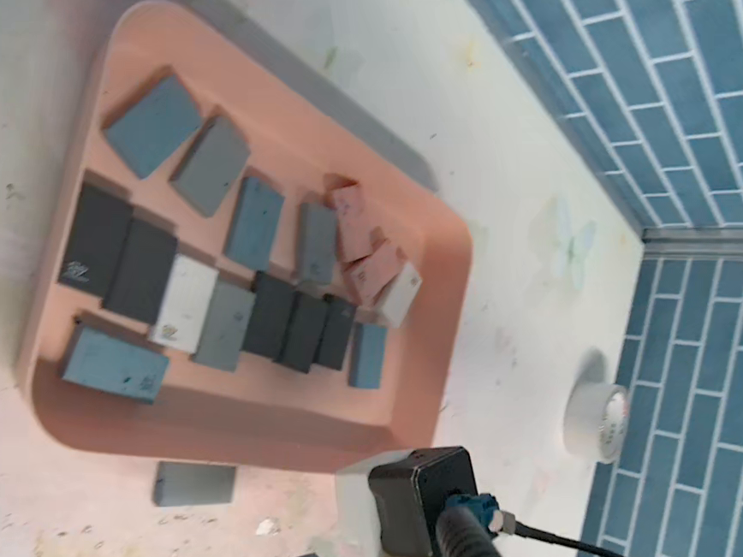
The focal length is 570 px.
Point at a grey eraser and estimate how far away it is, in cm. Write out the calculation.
Pixel: (203, 176)
Edge pixels: (187, 201), (237, 131)
Size in pixels = √((237 − 187)² + (201 − 131)²) = 86 px
Actual size ≈ 4.6 cm
Depth = focal length × actual size ÷ size in pixels = 570 × 4.6 ÷ 86 = 30.5 cm
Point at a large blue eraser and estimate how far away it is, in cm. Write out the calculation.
Pixel: (157, 123)
Edge pixels: (120, 158), (190, 97)
Size in pixels = √((190 − 120)² + (158 − 97)²) = 93 px
Actual size ≈ 4.6 cm
Depth = focal length × actual size ÷ size in pixels = 570 × 4.6 ÷ 93 = 28.2 cm
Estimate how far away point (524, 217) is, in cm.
56.6
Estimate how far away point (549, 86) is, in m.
0.60
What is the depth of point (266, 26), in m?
0.33
